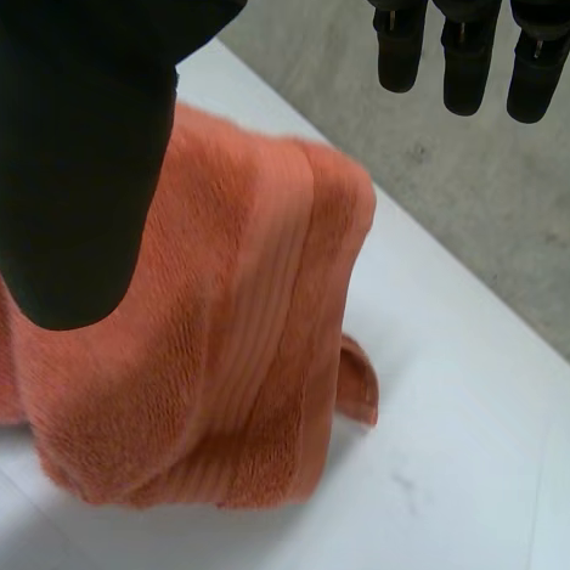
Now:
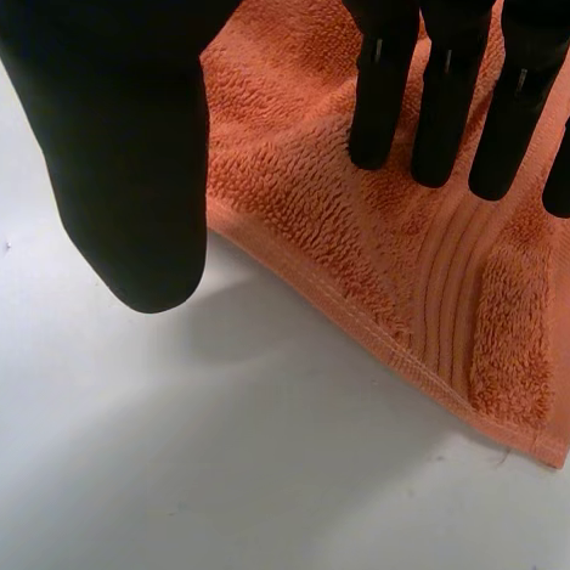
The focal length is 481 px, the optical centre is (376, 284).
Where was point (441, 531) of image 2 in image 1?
out of view
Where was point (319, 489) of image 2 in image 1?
out of view
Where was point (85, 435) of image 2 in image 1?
out of view
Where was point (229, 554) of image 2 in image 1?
out of view
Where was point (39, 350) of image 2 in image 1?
out of view
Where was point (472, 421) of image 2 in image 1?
out of view
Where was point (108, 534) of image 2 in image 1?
out of view
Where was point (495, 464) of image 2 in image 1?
out of view
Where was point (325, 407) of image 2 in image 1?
out of view
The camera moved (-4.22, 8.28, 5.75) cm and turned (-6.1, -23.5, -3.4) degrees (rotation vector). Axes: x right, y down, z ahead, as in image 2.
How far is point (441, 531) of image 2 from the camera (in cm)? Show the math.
Same point in image 1: out of view, so can't triangulate
Depth by eye ~ 13.8 cm
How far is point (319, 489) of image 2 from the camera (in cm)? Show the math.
Same point in image 1: out of view, so can't triangulate
Depth by eye ~ 13.3 cm
